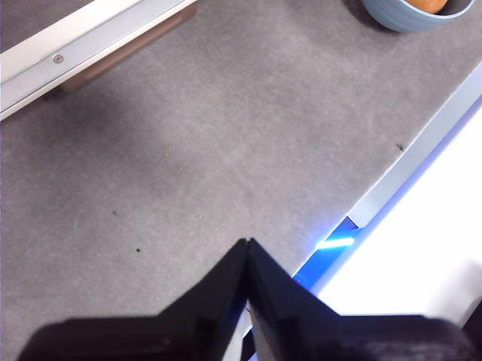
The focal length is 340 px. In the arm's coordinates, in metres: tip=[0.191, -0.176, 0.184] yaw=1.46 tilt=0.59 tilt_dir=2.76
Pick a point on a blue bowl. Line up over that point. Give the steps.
Blue bowl: at (401, 16)
Where the gripper would land: (212, 257)
Offset right in the picture ≈ 0.169 m
Offset up in the picture ≈ 0.218 m
Picture right, in the arm's axes = (cos(yaw), sin(yaw)) = (cos(1.46), sin(1.46)) = (0.111, 0.994)
Picture up, in the arm's axes = (-sin(yaw), cos(yaw)) = (-0.994, 0.111)
Move = offset right * picture right + offset up * picture up = 0.169 * (0.111, 0.994) + 0.218 * (-0.994, 0.111) = (-0.198, 0.192) m
Goal = tip + move = (0.191, -0.176) + (-0.198, 0.192) = (-0.007, 0.016) m
Distance to move = sqrt((-0.198)^2 + 0.192^2) = 0.276 m
Lined up already (within 0.02 m)? 0.276 >= 0.02, so no
